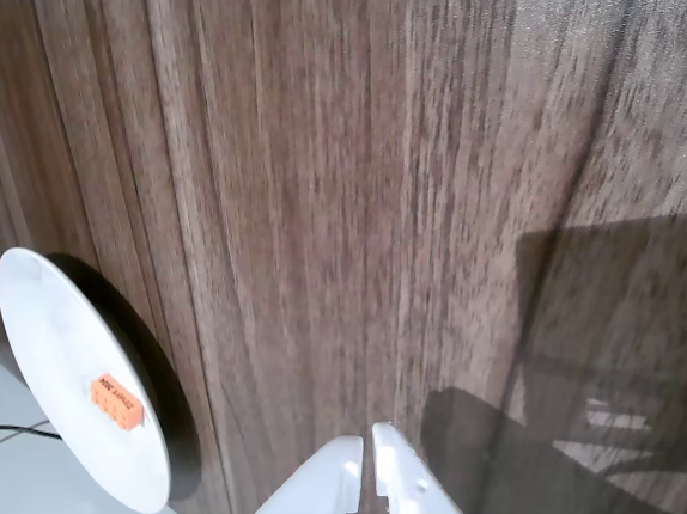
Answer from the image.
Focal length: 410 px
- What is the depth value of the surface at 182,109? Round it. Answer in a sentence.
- The image puts the surface at 182,109 at a depth of 0.16 m.
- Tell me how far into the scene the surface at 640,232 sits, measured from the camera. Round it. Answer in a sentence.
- From the lens, the surface at 640,232 is about 0.09 m away.
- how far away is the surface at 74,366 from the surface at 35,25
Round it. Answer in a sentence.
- distance from the surface at 35,25 to the surface at 74,366 is roughly 0.23 m
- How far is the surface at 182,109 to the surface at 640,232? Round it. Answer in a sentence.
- The direct distance between the surface at 182,109 and the surface at 640,232 works out to 0.15 m.
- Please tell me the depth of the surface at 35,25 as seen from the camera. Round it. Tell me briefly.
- The surface at 35,25 sits 0.20 m from the camera.
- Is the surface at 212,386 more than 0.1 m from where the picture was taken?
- Yes.
